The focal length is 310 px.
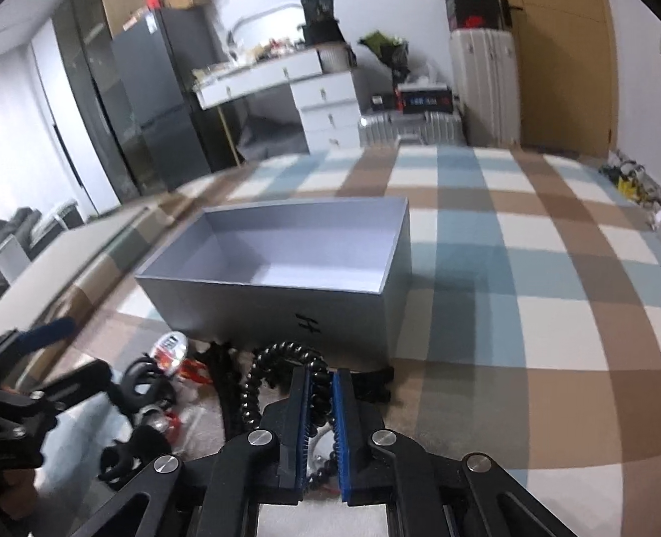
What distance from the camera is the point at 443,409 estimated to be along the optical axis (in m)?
0.144

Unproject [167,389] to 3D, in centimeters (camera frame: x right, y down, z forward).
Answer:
(-10.6, 7.6, 16.8)

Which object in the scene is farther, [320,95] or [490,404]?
[320,95]

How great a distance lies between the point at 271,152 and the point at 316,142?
0.325 m

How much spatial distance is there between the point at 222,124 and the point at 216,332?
2093 millimetres

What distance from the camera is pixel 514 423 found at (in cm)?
12.6

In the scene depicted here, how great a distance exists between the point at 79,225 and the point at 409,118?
1.842 metres

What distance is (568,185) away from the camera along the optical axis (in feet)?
1.041

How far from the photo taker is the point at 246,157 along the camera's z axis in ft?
6.031

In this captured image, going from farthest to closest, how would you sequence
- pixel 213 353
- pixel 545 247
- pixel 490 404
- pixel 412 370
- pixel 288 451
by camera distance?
pixel 545 247 → pixel 213 353 → pixel 412 370 → pixel 490 404 → pixel 288 451

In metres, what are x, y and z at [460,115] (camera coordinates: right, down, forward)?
(0.599, -0.716, 1.205)

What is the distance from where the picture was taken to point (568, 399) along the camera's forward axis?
4.91 inches

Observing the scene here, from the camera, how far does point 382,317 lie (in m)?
0.140

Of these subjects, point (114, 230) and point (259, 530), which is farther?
point (114, 230)

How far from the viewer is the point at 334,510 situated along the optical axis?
11.2 cm

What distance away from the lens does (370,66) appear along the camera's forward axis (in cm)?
161.9

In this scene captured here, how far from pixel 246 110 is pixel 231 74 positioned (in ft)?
1.966

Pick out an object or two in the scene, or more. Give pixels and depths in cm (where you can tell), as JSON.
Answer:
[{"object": "black coiled hair tie", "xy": [279, 370]}, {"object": "box", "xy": [294, 270], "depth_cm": 26.7}]
